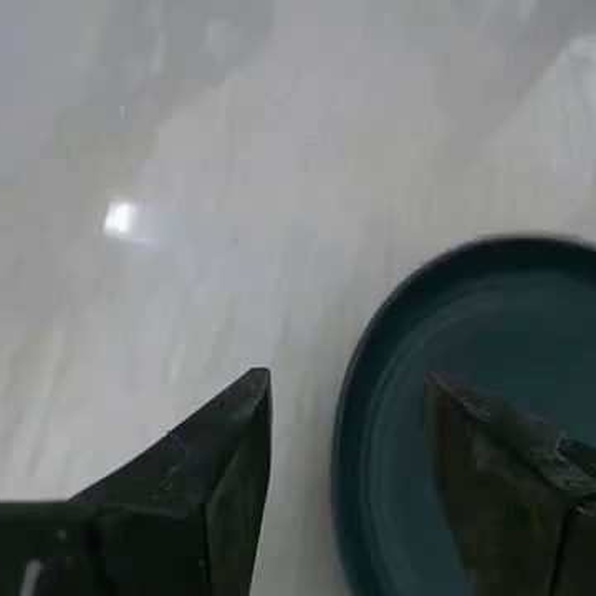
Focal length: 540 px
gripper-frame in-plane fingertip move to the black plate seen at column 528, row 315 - 8.9 centimetres right; 2.7 centimetres down
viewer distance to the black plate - 22.8 centimetres
